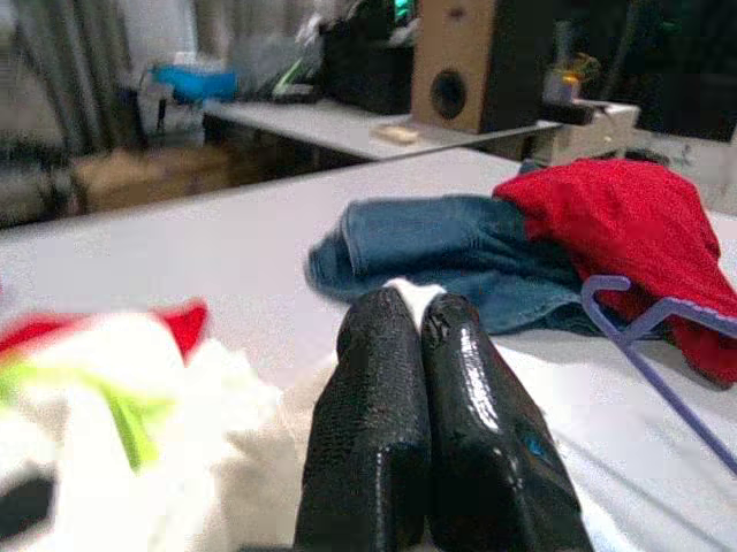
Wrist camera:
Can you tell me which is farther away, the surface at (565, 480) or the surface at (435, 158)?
The surface at (435, 158)
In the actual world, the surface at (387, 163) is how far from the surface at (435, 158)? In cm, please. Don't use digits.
Ten centimetres
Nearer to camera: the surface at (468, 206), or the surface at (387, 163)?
The surface at (468, 206)
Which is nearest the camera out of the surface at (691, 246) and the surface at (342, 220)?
The surface at (691, 246)
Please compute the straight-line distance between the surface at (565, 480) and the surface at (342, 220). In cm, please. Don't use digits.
Forty-four centimetres
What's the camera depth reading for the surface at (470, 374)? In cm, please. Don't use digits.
Seven centimetres
